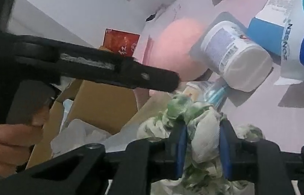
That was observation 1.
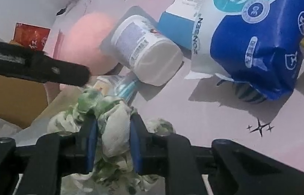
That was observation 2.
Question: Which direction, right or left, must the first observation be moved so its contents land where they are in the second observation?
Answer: Left.

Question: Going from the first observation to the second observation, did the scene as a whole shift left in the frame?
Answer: Yes.

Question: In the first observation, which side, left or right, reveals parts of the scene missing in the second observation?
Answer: Left.

